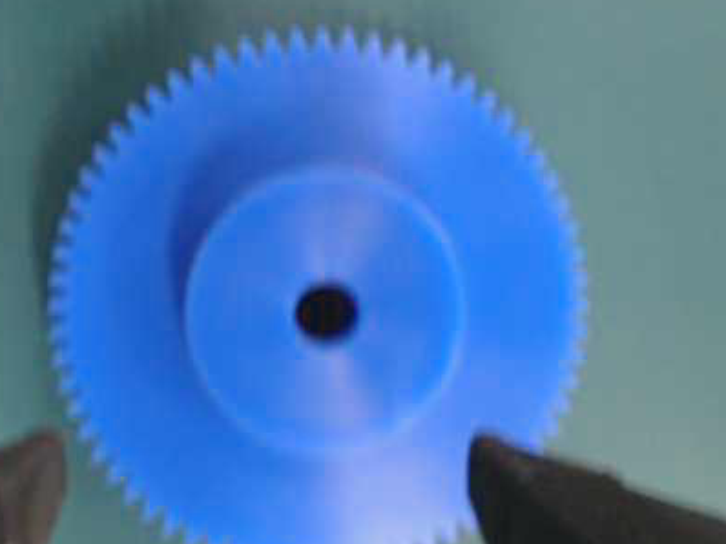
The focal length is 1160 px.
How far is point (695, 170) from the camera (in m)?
0.23
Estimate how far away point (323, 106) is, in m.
0.19
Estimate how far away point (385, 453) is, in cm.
19.7
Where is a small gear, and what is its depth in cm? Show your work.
Location: (321, 309)
Edges: (131, 501), (494, 100)
Size in the image = √((494 − 131)² + (501 − 100)²) = 541 px
Actual size ≈ 9.2 cm
Distance = focal length × actual size ÷ size in the image = 1160 × 9.2 ÷ 541 = 19.7 cm
